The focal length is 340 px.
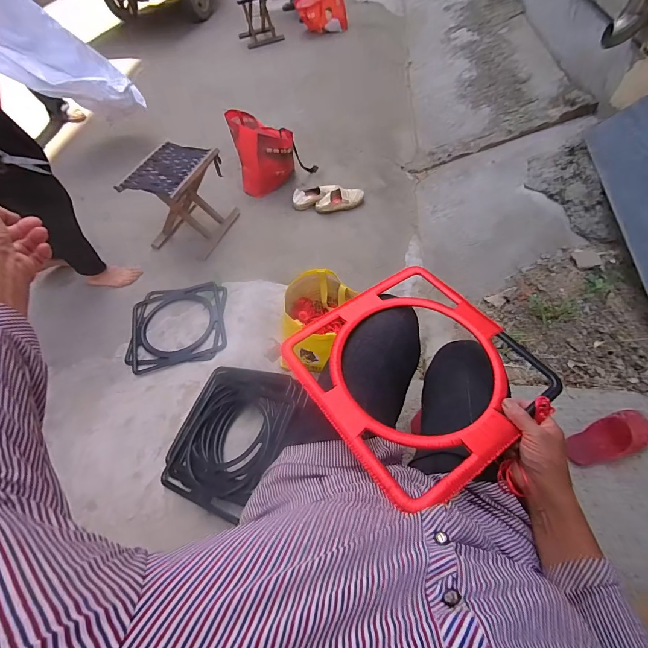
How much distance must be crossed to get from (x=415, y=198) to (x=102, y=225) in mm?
1364

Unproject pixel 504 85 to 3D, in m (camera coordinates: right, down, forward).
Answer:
(0.887, -1.175, 1.697)

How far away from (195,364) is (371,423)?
2.723ft

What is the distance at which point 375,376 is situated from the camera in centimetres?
57.5

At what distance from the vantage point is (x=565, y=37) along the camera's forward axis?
1549 millimetres

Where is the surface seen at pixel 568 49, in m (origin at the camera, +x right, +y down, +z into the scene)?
(1.073, -1.206, 1.516)

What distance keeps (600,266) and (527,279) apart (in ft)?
0.65

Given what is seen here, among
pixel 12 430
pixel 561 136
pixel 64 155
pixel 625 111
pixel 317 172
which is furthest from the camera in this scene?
pixel 64 155

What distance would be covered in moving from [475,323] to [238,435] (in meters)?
0.75

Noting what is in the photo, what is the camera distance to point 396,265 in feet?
4.53

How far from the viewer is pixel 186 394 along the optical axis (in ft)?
3.62

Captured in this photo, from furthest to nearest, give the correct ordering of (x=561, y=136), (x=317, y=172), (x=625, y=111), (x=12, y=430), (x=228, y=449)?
(x=317, y=172) > (x=561, y=136) > (x=625, y=111) > (x=228, y=449) > (x=12, y=430)

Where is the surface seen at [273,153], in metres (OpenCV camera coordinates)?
(-0.212, -0.710, 1.435)

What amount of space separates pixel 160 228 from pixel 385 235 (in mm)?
970

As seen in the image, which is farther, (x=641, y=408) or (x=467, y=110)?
(x=467, y=110)

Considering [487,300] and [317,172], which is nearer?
[487,300]

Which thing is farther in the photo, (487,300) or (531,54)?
(531,54)

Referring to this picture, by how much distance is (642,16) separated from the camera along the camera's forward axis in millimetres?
1092

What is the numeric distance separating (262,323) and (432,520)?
94.0cm

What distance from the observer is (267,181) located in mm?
1534

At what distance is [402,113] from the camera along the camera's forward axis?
6.163 ft

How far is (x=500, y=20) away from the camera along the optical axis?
6.741ft

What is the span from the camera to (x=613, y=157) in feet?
3.70
